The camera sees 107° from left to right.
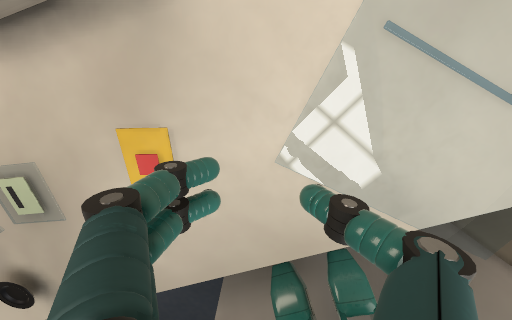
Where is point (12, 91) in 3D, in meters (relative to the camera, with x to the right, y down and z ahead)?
(-0.395, -0.111, 0.309)

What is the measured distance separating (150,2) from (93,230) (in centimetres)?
32.5

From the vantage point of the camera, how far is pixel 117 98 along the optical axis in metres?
0.306

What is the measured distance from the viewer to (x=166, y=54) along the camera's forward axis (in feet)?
0.920

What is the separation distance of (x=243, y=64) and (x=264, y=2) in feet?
0.262

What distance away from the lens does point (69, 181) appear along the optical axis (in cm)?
36.4

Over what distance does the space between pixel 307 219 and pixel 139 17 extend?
0.424 m

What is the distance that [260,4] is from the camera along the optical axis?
0.835ft

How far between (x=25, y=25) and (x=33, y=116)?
0.137 metres

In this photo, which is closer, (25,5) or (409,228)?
(25,5)

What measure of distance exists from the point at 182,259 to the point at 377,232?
448 millimetres

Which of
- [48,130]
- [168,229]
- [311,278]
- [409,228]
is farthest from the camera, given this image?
[311,278]

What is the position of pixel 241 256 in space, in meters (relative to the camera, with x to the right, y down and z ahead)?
(-0.031, 0.209, 0.412)

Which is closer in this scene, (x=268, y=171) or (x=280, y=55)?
(x=280, y=55)

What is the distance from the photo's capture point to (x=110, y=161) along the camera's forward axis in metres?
0.345

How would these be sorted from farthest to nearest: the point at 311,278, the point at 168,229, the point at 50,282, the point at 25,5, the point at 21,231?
the point at 311,278 → the point at 50,282 → the point at 21,231 → the point at 25,5 → the point at 168,229

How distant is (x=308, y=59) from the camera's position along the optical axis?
275mm

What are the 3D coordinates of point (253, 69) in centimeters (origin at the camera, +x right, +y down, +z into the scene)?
(-0.4, -13.4, 28.2)

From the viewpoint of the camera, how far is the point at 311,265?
1.014 meters

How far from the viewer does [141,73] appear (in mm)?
291

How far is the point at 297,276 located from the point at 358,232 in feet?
2.091

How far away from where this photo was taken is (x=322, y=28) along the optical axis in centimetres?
26.1

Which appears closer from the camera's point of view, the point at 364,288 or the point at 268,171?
the point at 268,171
